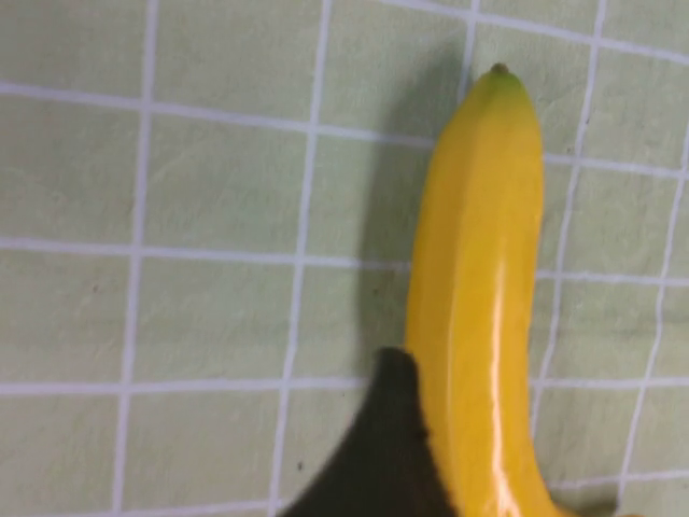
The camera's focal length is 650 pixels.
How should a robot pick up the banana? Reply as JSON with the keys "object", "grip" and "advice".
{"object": "banana", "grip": "gentle", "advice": "Grasp it across the middle and avoid squeezing hard."}

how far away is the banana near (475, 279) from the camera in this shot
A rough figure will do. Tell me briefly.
19 cm from the camera.

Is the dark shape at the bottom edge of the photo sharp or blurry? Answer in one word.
Blurry

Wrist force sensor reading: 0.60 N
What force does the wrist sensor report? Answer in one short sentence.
The wrist force sensor reads 0.60 N.

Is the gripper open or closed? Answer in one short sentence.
I can't tell whether it is open or closed, because too little of the gripper is clearly visible.

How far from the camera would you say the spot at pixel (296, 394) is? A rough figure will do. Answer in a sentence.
I'd say 21 cm.

